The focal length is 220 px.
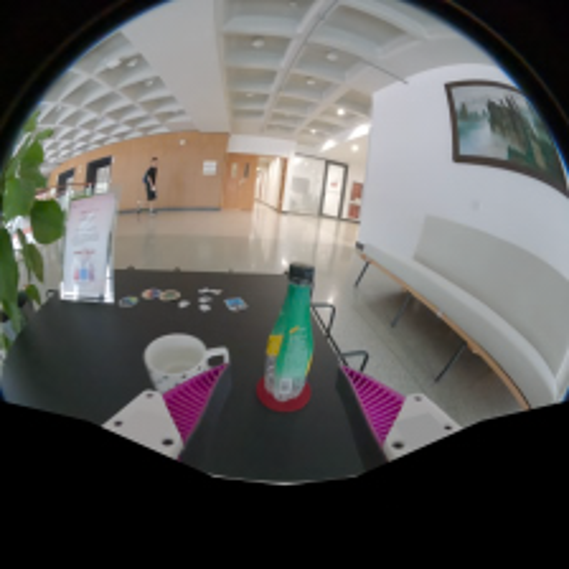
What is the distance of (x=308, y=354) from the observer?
0.275 metres

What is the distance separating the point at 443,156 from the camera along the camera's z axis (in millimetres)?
1573

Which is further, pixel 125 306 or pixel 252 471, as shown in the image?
pixel 125 306

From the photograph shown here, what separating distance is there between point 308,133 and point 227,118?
286.2 cm

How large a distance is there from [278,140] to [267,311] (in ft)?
25.845

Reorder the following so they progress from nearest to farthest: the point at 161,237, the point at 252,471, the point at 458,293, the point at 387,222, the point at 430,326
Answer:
the point at 252,471 → the point at 458,293 → the point at 430,326 → the point at 387,222 → the point at 161,237

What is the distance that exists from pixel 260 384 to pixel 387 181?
10.629ft

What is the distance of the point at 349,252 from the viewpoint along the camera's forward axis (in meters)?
3.348

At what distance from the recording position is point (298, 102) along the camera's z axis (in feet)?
13.433

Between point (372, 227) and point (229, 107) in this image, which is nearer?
point (372, 227)

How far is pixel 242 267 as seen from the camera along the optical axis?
86.23 inches

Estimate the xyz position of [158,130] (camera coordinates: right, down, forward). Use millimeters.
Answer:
(-4257, -5169, 5147)

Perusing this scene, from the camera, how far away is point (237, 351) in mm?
413

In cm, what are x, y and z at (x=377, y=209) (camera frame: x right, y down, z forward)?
(138.6, -111.6, 300.6)

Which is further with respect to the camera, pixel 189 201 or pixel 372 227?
pixel 189 201

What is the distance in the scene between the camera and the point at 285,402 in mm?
307

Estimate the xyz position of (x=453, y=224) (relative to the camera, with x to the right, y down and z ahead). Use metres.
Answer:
(1.446, -0.507, 1.437)

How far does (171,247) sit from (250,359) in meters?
2.694

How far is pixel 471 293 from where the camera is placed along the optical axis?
4.053 ft

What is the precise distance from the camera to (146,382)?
11.40 inches

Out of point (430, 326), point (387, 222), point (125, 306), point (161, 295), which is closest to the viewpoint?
point (125, 306)

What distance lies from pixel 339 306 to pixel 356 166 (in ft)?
23.766

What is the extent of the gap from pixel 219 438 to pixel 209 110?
19.654 feet
